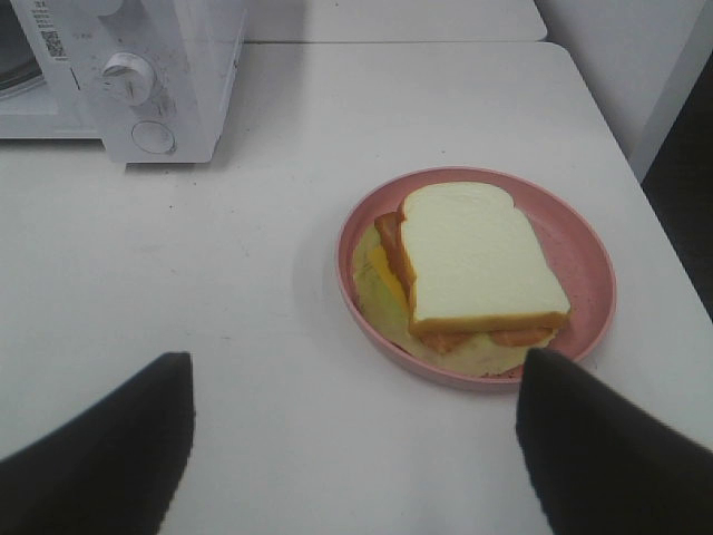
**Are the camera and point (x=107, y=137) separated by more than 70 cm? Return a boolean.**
False

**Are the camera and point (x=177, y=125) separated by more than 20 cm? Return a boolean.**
True

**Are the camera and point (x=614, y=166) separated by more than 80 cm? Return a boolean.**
False

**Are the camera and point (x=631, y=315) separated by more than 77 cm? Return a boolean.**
False

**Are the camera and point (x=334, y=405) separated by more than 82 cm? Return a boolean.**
False

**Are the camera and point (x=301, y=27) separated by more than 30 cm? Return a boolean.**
True

